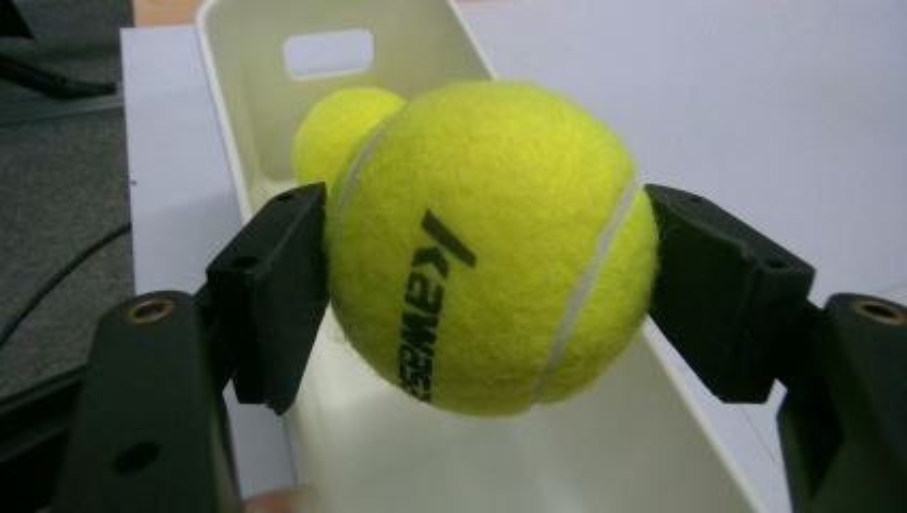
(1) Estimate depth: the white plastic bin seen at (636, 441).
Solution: 140 mm
